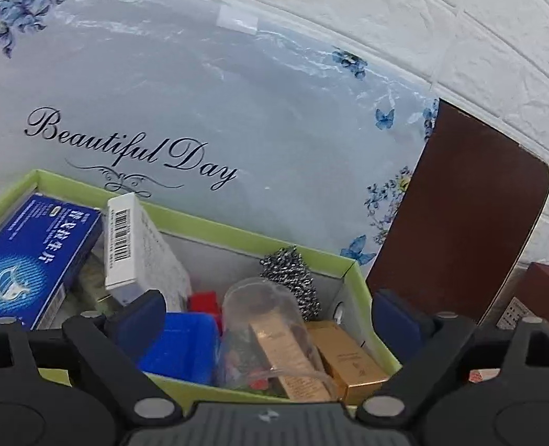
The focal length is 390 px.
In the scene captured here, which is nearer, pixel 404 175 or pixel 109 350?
pixel 109 350

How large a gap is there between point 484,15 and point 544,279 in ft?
1.10

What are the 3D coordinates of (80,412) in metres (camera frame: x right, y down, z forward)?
(-0.034, 0.034, 0.056)

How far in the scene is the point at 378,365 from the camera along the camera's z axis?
0.769 ft

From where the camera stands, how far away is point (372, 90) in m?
0.29

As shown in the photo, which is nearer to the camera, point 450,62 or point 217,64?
point 217,64

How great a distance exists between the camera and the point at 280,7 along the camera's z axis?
0.27m

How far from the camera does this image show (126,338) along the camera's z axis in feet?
0.34

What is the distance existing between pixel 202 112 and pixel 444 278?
0.31m

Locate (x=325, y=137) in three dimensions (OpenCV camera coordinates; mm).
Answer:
(40, -68, 302)

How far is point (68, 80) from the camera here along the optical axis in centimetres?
24.3

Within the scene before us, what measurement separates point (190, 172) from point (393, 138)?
0.17m

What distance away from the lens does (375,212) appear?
34.3cm

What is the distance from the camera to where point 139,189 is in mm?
293

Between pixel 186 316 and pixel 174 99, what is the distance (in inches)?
6.11

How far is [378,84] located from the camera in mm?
291

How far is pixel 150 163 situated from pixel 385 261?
0.779 feet

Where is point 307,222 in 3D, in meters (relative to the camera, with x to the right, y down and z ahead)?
(0.029, -0.001, 0.334)

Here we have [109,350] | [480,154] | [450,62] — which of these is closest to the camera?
[109,350]

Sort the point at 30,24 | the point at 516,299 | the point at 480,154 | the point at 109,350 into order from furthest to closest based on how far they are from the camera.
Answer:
the point at 516,299 → the point at 480,154 → the point at 30,24 → the point at 109,350

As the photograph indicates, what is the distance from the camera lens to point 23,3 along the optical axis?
0.21 meters

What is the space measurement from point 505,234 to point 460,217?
8.3 cm

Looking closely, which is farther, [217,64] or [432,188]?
[432,188]
